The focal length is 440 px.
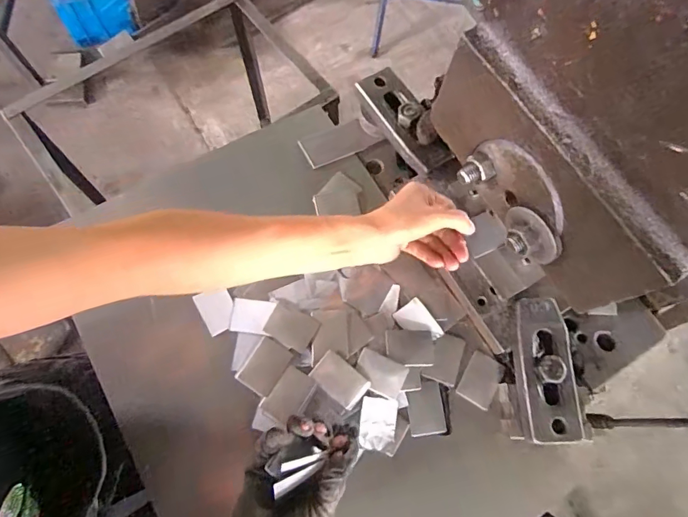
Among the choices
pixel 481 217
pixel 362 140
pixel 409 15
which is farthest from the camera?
pixel 409 15

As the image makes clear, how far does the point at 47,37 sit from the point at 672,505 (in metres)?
2.564

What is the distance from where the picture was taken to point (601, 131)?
20.4 cm

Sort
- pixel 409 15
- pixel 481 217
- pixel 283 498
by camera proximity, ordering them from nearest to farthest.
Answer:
1. pixel 283 498
2. pixel 481 217
3. pixel 409 15

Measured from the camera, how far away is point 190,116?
4.837ft

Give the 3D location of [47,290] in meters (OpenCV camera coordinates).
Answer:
(-0.186, 0.020, 0.274)

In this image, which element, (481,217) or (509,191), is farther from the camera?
(481,217)

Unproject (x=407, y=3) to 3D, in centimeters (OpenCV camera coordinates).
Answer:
(23.7, -95.8, 163.9)

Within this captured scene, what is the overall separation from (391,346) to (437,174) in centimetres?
19.5

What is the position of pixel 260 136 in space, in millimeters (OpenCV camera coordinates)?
(-98, -144, 516)

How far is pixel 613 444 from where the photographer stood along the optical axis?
48.11 inches

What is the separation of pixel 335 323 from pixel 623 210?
0.932 ft

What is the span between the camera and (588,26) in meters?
0.183

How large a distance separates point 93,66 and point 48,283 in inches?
57.43

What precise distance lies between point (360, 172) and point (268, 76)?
46.51 inches

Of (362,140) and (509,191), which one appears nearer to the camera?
(509,191)

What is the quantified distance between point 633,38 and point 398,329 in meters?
0.321

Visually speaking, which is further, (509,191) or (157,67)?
(157,67)

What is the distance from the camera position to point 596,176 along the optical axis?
0.703 ft

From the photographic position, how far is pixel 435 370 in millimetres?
441

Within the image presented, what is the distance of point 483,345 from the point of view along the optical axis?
0.447 meters

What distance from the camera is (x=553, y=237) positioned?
256 millimetres

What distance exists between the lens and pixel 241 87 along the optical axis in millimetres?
1520
